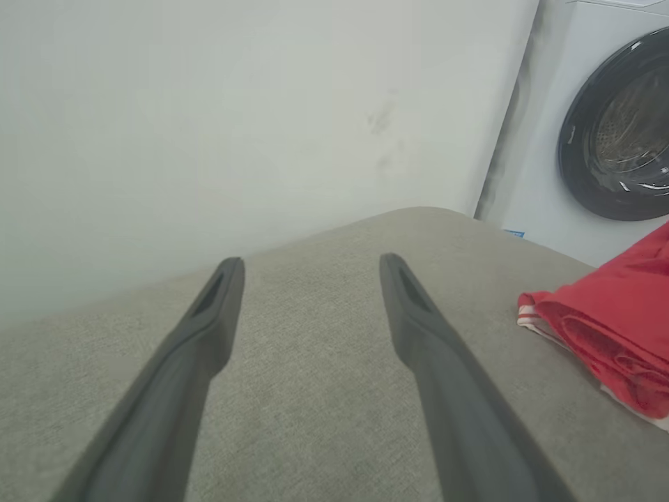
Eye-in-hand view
depth of the spot at (x=270, y=28)

approx. 18.5 in

distance from camera to the washing machine seen at (x=658, y=118)?

approx. 35.7 in

hey which is further back, the spot at (x=650, y=56) or the spot at (x=63, y=254)

the spot at (x=650, y=56)

Would you say the spot at (x=267, y=146) or the spot at (x=185, y=281) is farther from the camera?

the spot at (x=267, y=146)

Given 40 in, is the spot at (x=165, y=191) nearer the camera than that? Return a boolean.

true

Range to the spot at (x=497, y=242)?

approx. 18.7 in

Measure how far the spot at (x=63, y=254) and the washing machine seen at (x=658, y=118) are from each other.

approx. 54.5 in

